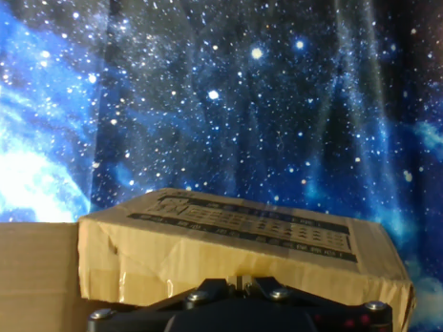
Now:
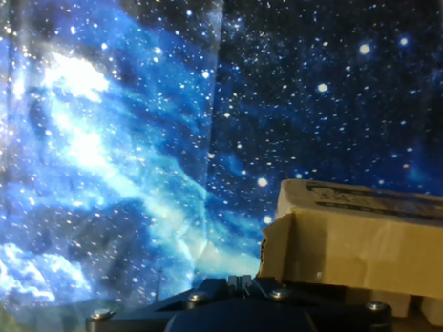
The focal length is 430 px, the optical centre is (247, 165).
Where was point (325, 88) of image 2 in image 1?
[215, 95]
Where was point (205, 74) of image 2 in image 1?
[92, 79]
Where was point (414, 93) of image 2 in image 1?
[312, 102]
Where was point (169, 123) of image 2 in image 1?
[58, 129]
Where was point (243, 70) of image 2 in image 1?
[131, 74]
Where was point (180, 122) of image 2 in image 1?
[69, 128]
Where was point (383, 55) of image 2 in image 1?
[277, 60]
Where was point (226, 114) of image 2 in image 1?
[113, 121]
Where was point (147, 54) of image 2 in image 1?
[36, 58]
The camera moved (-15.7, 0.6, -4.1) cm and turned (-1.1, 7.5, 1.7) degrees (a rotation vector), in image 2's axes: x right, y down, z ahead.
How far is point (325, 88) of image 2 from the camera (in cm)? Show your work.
Match in image 1: (215, 95)
Lens distortion: small
Without the rotation = (215, 95) rotated by (1.1, -7.5, -1.7) degrees = (155, 87)
Disparity in x = 155 − 325 = -170 px
Pixels from centre = 155 − 247 = -92 px
Depth = (focal length × move right − pixels from centre × move ahead) / disparity = (430 × (-15.7) − (-92) × (-4.1)) / (-170) = (-6751 − 377.2) / (-170) = -7128.2 / (-170) = 41.9 cm
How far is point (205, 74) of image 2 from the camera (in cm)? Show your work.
Match in image 1: (92, 79)
Lens distortion: small
Without the rotation = (92, 79) rotated by (1.1, -7.5, -1.7) degrees = (21, 71)
Disparity in x = 21 − 205 = -184 px
Pixels from centre = 21 − 247 = -226 px
Depth = (focal length × move right − pixels from centre × move ahead) / disparity = (430 × (-15.7) − (-226) × (-4.1)) / (-184) = (-6751 − 926.6) / (-184) = -7677.6 / (-184) = 41.7 cm
